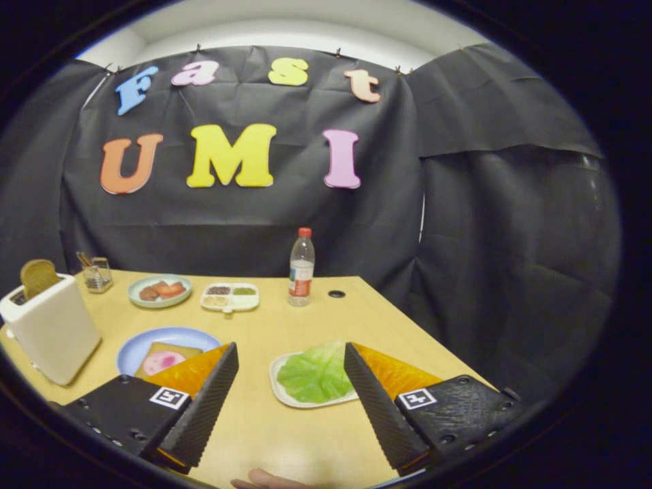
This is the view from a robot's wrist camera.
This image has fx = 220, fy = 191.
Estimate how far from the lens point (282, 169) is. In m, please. 0.825 meters
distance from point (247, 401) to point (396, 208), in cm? 96.9 centimeters
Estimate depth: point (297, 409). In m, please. 0.218 meters
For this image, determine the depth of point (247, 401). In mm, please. 218 millimeters
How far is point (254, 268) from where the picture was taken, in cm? 85.4 centimeters
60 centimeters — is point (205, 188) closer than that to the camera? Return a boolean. False
